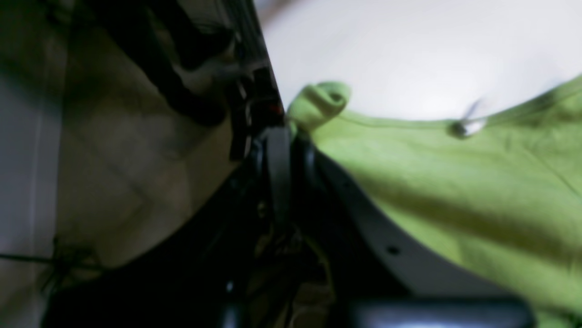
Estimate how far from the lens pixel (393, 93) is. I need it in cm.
17 centimeters.
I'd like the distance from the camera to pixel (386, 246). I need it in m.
0.06 meters.
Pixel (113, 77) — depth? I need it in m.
1.06 meters.
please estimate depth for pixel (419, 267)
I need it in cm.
5 centimeters.
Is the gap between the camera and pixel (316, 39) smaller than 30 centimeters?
Yes.
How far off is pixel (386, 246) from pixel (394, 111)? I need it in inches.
5 inches.
